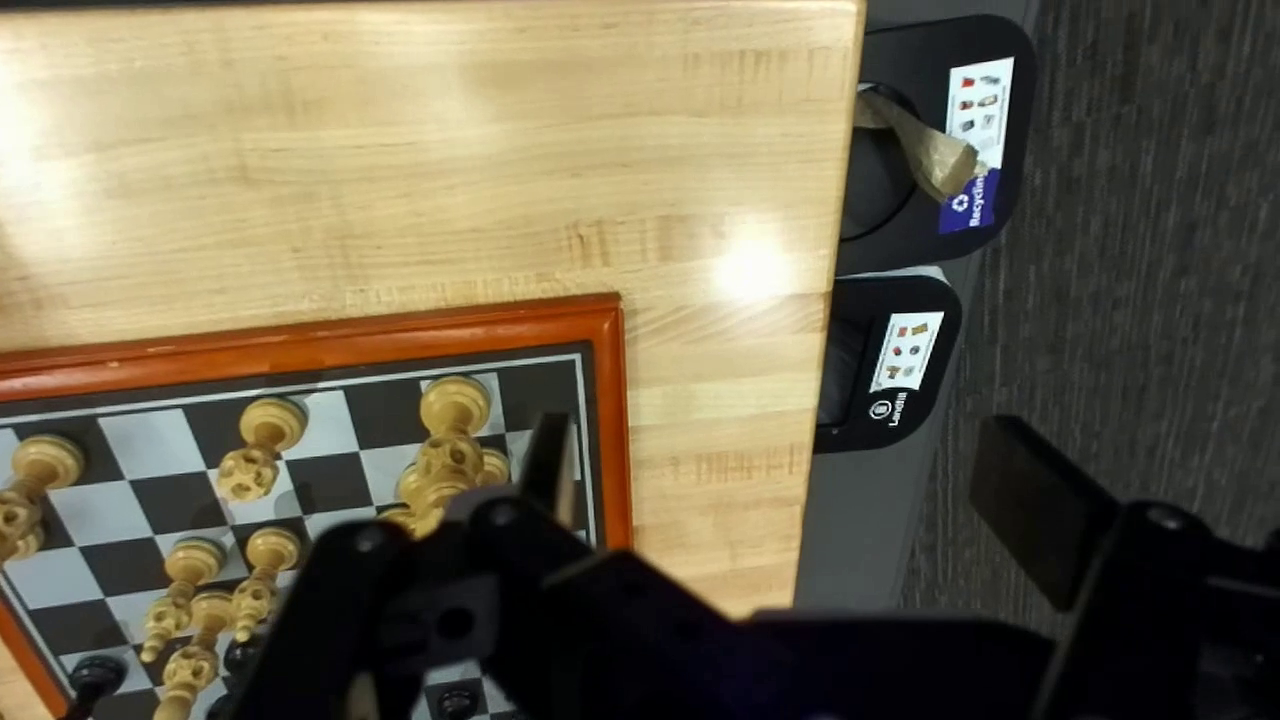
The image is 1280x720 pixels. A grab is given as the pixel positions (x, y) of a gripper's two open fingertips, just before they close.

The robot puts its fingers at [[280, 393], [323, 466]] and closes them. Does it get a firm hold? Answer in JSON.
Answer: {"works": false, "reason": "slips"}

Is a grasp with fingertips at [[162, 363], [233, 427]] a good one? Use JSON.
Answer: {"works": false, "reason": "finger_hits_object"}

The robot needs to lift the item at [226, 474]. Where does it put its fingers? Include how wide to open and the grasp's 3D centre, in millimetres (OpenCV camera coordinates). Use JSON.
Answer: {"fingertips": [[212, 427], [309, 462]], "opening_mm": 46, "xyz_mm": [-183, 41, 355]}

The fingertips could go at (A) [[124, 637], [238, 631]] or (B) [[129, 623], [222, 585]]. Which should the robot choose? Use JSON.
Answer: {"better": "B", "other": "slips"}

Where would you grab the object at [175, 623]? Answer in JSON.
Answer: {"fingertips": [[141, 592], [211, 611]]}

